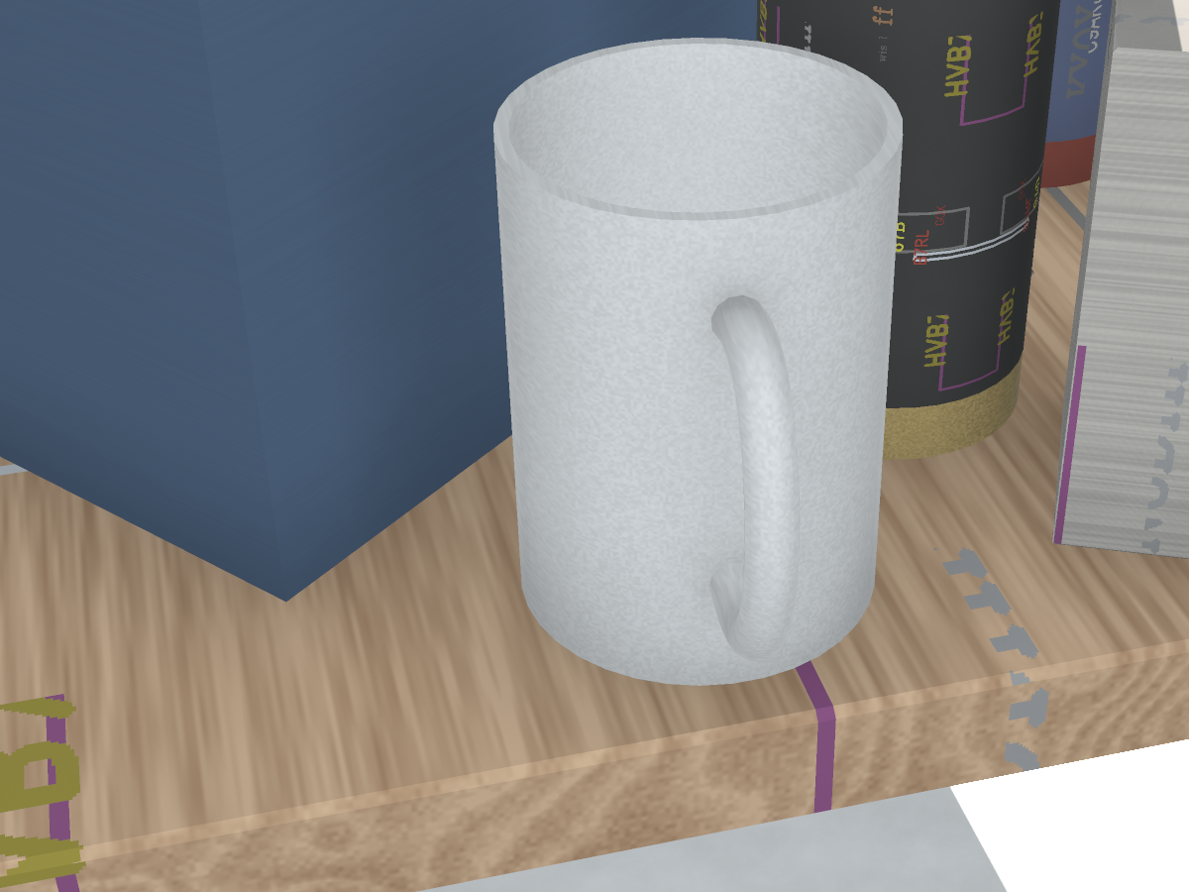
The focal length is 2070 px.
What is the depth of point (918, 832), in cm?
149.4
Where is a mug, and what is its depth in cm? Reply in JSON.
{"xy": [666, 335], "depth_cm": 38.4}
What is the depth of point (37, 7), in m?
0.410
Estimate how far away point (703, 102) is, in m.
0.440
